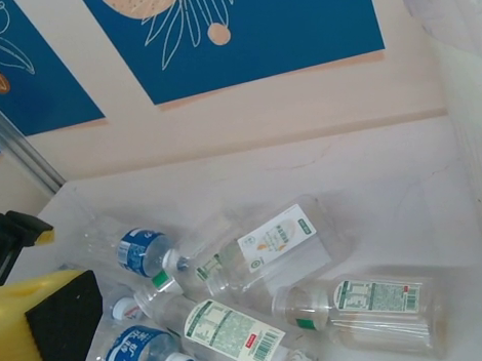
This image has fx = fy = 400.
Prompt: If a marble started at the white-labelled bottle @ (366, 312) and rolled straight toward the right edge of the photo, would it cross the photo's centre line?
Response: No.

Prompt: Would pulling the white-labelled bottle @ (366, 312) to the right bring it closer to the centre of the photo?
Response: No.

